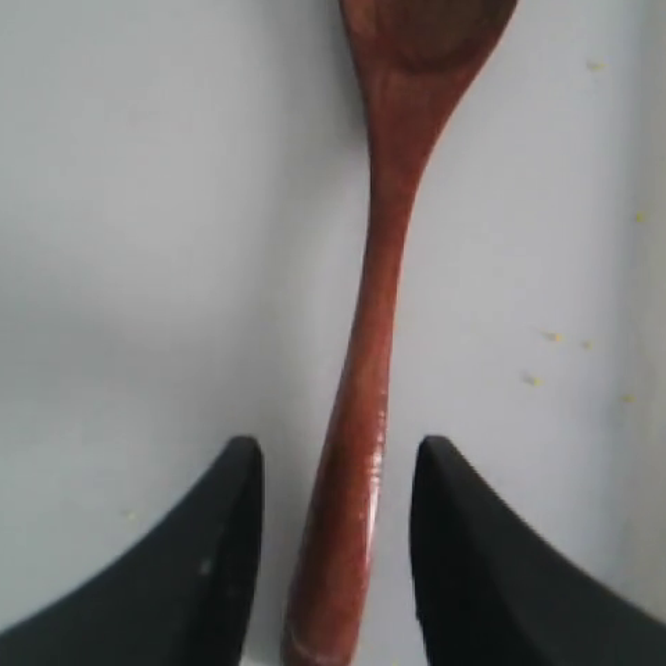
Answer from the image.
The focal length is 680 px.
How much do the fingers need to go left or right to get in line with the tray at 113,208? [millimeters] left: 47 millimeters
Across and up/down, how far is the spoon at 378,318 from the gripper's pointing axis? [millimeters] right: 7 millimeters / up: 25 millimeters
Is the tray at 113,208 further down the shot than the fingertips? no
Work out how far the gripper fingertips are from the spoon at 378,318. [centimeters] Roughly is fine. 3 centimeters
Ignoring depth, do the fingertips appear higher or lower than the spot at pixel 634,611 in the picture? higher
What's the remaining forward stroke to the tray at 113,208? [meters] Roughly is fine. 0.04 meters
